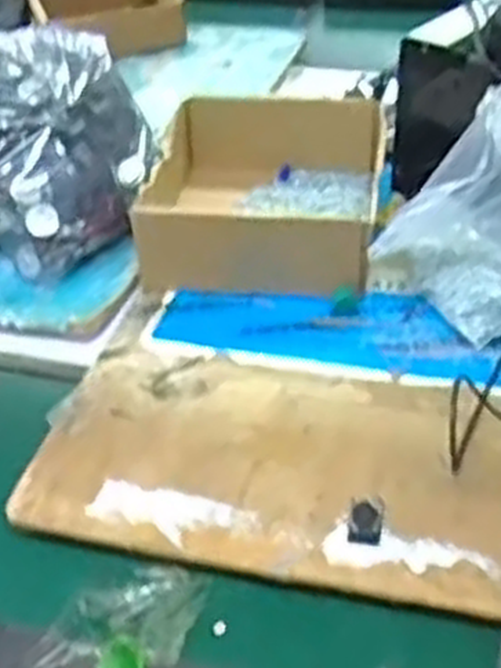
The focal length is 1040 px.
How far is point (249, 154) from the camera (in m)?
0.810
